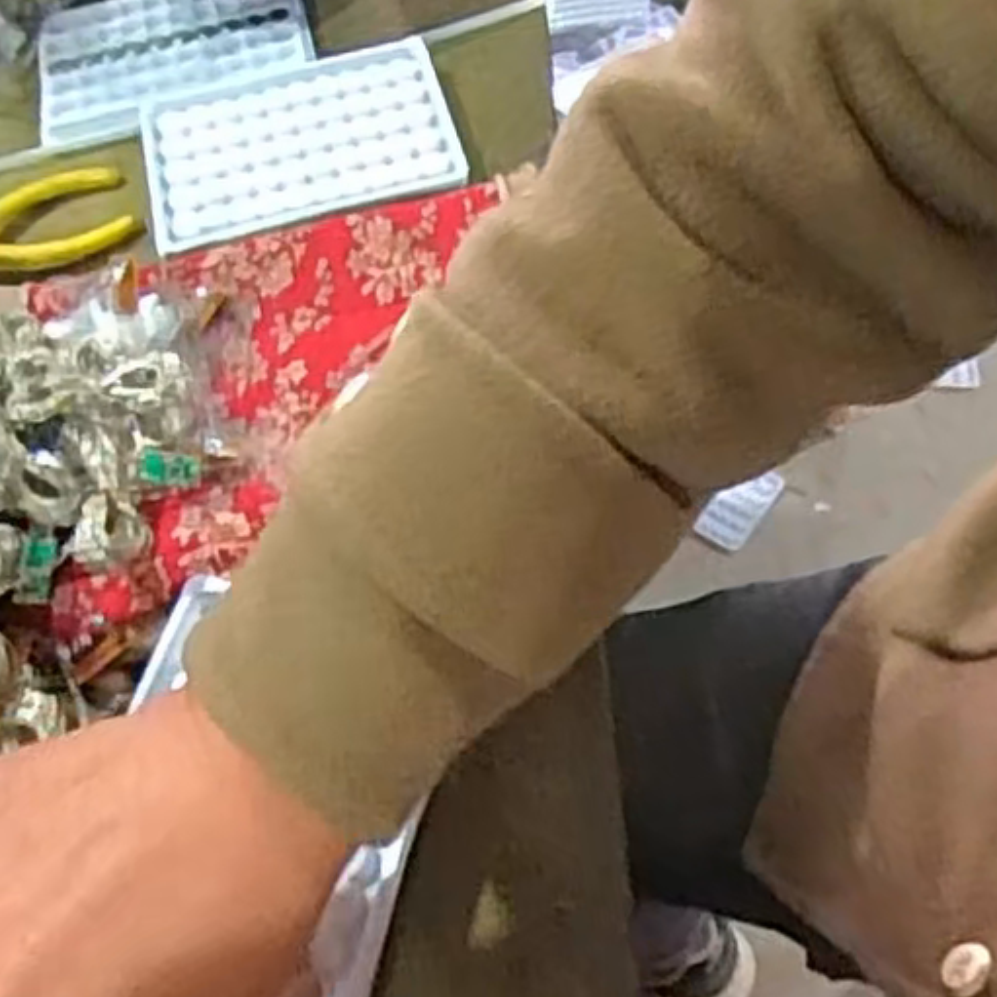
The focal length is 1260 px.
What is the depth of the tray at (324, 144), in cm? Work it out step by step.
Opposite edges: (147, 183), (449, 108)
True size ≈ 13.5 cm
Apparent size = √((449 - 147)² + (183 - 108)²) = 311 px
Distance from the camera = focal length × true size / apparent size = 1260 × 13.5 / 311 = 54.7 cm
